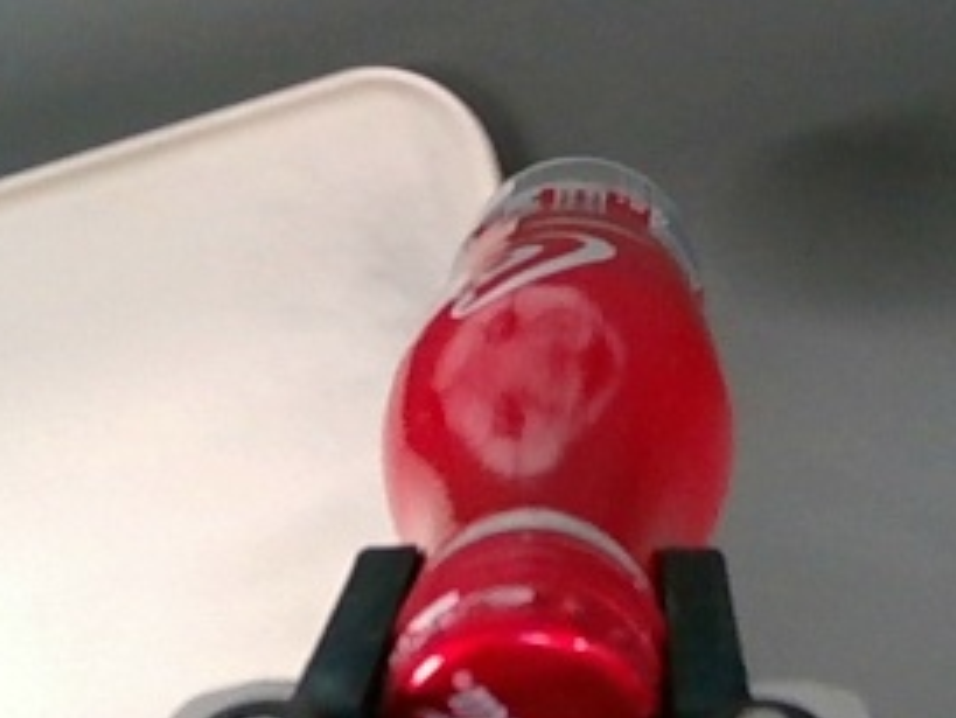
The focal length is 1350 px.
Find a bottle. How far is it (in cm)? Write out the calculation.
Pixel: (541, 457)
Endpoints: (393, 518), (719, 518)
Apparent size = 719 - 393 = 326 px
Real size: about 4.1 cm
Distance from the camera = focal length * real size / apparent size = 1350 * 4.1 / 326 = 17.0 cm
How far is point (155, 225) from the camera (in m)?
0.404
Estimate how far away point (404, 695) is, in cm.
11.7
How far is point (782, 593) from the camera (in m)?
0.388
